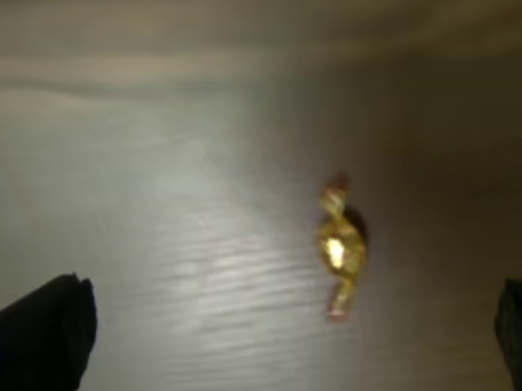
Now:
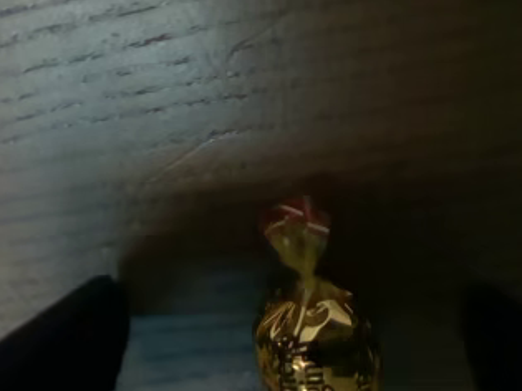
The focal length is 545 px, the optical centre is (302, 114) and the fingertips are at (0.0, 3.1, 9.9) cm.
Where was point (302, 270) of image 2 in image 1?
[337, 206]
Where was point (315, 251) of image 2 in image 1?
[340, 206]
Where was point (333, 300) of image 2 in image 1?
[348, 223]
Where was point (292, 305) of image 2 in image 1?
[333, 220]
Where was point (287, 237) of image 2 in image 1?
[328, 201]
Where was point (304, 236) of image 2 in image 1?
[335, 200]
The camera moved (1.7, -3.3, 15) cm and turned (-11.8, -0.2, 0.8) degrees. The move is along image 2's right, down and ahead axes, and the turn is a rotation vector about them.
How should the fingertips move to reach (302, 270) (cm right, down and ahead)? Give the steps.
In image 1: (337, 206)
Lens distortion: small
With the camera's turn undone = (337, 206) rotated by (11.8, 0.2, -0.8) degrees = (339, 92)
Parallax in y = 92 - 270 = -178 px
Pixels from centre = 92 - 114 = -22 px
Depth = (focal length × move down - pixels from centre × move ahead) / parallax = (545 × (-3.3) - (-22) × 15) / (-178) = (-1798.5 - (-330)) / (-178) = -1468.5 / (-178) = 8.2 cm
Right of the camera = (x - centre x) × depth / focal length = (302 - 302) × 8.2 / 545 = 0.0 cm
Down from the camera = (y - centre y) × depth / focal length = (270 - 114) × 8.2 / 545 = 2.3 cm
Offset = (right, down, depth) - fingertips = (0.0, 2.3, 8.2) - (0.0, 3.1, 9.9) = (0.0, -0.8, -1.7) cm
Between the fingers? maybe
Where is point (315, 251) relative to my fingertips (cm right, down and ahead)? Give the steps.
In image 1: (340, 206)
Lens distortion: small
With the camera's turn undone = (340, 206) rotated by (11.8, 0.2, -0.8) degrees = (342, 92)
Parallax in y = 92 - 251 = -159 px
Pixels from centre = 92 - 114 = -22 px
Depth = (focal length × move down - pixels from centre × move ahead) / parallax = (545 × (-3.3) - (-22) × 15) / (-159) = (-1798.5 - (-330)) / (-159) = -1468.5 / (-159) = 9.2 cm
Right of the camera = (x - centre x) × depth / focal length = (315 - 302) × 9.2 / 545 = 0.2 cm
Down from the camera = (y - centre y) × depth / focal length = (251 - 114) × 9.2 / 545 = 2.3 cm
Offset = (right, down, depth) - fingertips = (0.2, 2.3, 9.2) - (0.0, 3.1, 9.9) = (0.2, -0.8, -0.7) cm
Between the fingers? yes
